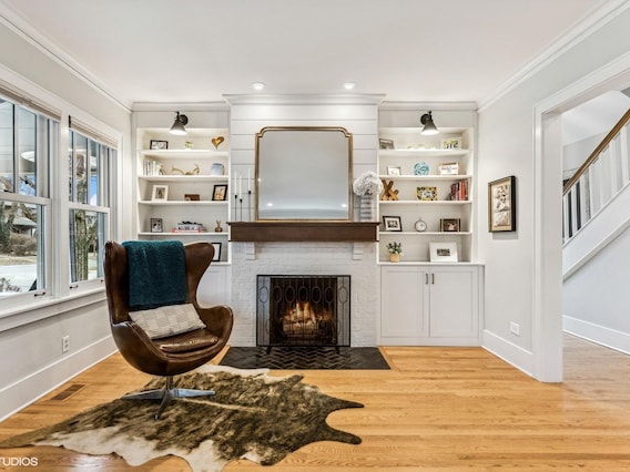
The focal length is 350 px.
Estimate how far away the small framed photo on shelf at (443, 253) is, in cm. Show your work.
Edge pixels: (429, 252), (458, 252)
Actual span ≈ 33.7 cm
Apparent span = 458 - 429 = 29 px
Depth = focal length × actual span / apparent span = 350 × 33.7 / 29 = 406.7 cm
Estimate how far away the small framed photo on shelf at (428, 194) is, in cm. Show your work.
Edge pixels: (416, 193), (437, 193)
Actual span ≈ 25.3 cm
Apparent span = 437 - 416 = 21 px
Depth = focal length × actual span / apparent span = 350 × 25.3 / 21 = 421.7 cm
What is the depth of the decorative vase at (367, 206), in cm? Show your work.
Edge pixels: (367, 194), (367, 221)
Actual span ≈ 29.0 cm
Apparent span = 221 - 194 = 27 px
Depth = focal length × actual span / apparent span = 350 × 29.0 / 27 = 375.9 cm
